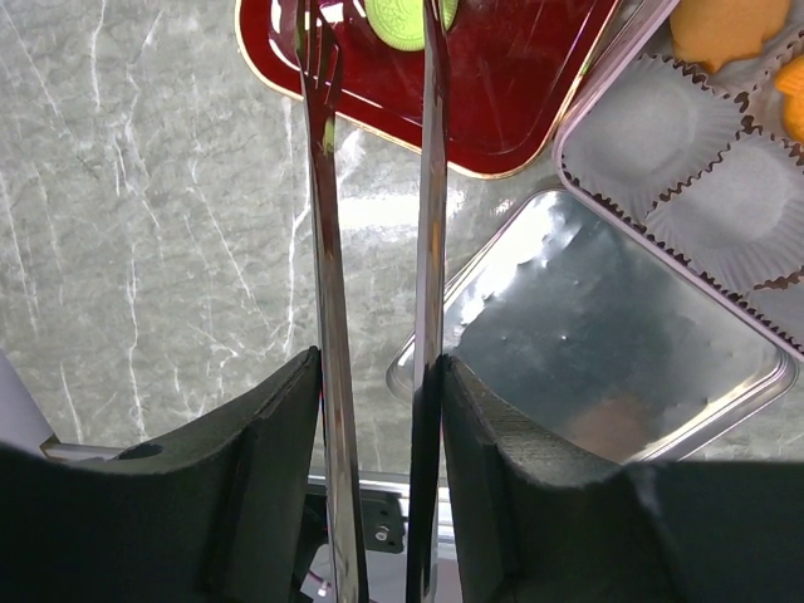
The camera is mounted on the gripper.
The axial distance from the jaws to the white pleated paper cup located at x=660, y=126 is 13.0 cm.
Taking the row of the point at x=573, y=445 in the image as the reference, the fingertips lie above it.
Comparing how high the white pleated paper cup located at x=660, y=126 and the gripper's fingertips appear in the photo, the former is higher.
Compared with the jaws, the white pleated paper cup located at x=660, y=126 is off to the right.
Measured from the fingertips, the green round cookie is 17.0 cm away.
